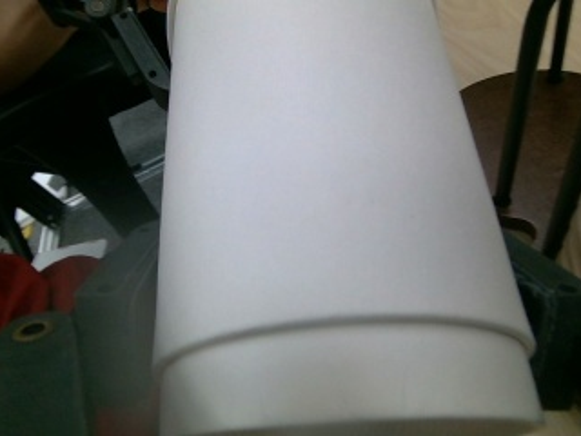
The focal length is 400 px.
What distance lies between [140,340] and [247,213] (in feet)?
0.100

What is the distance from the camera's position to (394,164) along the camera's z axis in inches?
2.47

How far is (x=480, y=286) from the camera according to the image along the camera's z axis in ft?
0.195

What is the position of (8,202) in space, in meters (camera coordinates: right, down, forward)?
(-0.987, -0.054, 1.340)

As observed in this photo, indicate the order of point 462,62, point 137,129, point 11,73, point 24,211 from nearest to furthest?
point 462,62
point 11,73
point 24,211
point 137,129

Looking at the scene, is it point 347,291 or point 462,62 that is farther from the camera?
point 462,62

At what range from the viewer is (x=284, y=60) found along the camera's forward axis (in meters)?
0.069

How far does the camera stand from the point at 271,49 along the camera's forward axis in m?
0.070

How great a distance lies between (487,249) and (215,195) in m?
0.045

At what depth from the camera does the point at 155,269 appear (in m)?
0.076

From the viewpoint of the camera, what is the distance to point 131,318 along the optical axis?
66mm

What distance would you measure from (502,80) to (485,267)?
8.83 inches

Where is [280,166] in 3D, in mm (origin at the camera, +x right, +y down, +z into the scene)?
(-2, -8, 62)

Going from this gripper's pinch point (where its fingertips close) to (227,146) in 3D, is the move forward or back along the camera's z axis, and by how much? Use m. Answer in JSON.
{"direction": "back", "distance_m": 0.047}

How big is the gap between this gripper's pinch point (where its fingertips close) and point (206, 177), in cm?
5.2

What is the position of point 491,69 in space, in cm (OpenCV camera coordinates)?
(13.3, -9.8, 26.4)

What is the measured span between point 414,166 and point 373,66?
0.020 metres

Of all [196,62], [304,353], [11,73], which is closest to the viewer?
[304,353]

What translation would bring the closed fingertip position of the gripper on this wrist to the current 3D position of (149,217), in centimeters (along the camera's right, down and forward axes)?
(-20.6, -0.8, 44.3)

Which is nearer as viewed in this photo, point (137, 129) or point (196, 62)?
point (196, 62)

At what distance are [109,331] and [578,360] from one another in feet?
0.262

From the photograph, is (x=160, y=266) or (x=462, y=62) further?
(x=462, y=62)

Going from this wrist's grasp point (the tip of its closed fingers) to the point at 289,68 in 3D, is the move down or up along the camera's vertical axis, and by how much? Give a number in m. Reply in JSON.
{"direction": "up", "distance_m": 0.032}

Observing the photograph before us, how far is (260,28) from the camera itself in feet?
0.238

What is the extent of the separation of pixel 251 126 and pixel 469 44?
281mm

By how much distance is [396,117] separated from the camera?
67mm

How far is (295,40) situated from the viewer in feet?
0.231
